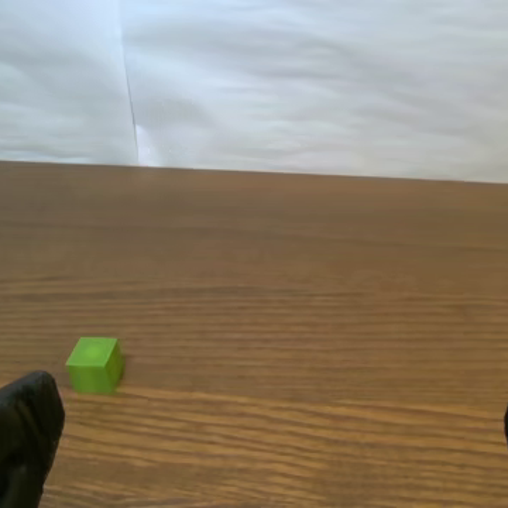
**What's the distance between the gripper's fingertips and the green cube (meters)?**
about 0.234 m

